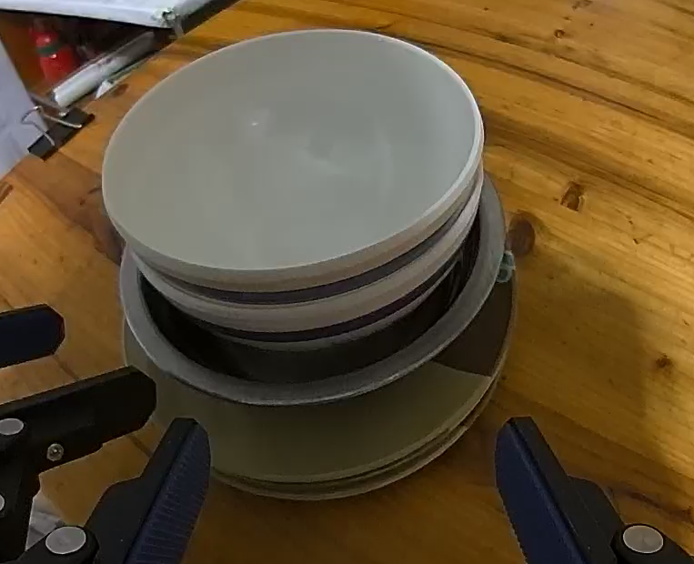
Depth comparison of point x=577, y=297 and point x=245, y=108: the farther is point x=577, y=297.
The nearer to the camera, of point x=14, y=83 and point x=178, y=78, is point x=178, y=78.
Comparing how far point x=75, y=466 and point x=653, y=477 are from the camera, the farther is point x=75, y=466.
